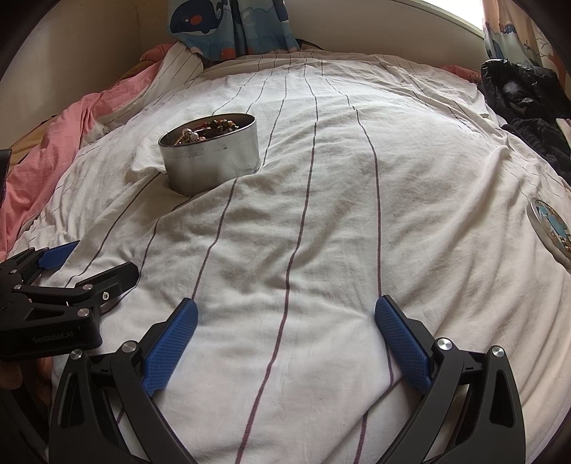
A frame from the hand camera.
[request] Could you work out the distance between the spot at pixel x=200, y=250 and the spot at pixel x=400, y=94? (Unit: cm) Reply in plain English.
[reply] The straight-line distance between the spot at pixel x=200, y=250 and the spot at pixel x=400, y=94 is 59.1 centimeters.
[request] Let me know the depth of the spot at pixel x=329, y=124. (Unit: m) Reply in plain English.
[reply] Measured from the camera, the spot at pixel x=329, y=124 is 0.230 meters away.
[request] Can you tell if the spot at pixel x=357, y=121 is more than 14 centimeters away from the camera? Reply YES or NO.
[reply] YES
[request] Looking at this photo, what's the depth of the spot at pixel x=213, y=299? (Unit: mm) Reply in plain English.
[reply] Seen from the camera, the spot at pixel x=213, y=299 lies at a depth of 116 millimeters.
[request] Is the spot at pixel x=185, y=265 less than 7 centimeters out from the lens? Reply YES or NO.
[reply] NO
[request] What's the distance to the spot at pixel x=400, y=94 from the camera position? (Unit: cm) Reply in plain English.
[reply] From where the picture was taken, the spot at pixel x=400, y=94 is about 42.0 centimeters away.
